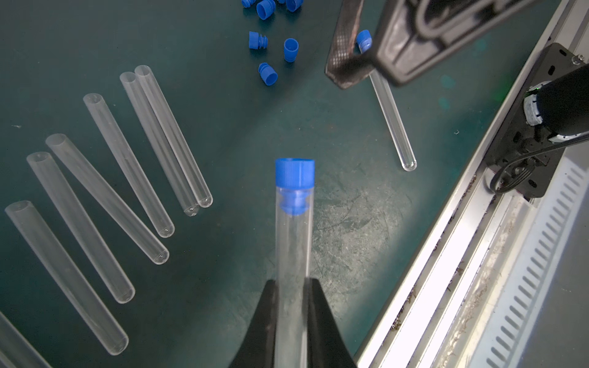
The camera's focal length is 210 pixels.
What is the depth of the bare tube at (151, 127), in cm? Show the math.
Physical span ≈ 15.8 cm
Edges: (125, 72), (194, 214)
Apparent span = √((194 - 125)² + (214 - 72)²) = 158 px
Distance from the camera = focal length · physical span / apparent span = 210 · 15.8 / 158 = 21.0 cm
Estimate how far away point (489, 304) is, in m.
0.21
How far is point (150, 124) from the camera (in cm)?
20.5
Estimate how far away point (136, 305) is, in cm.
17.7
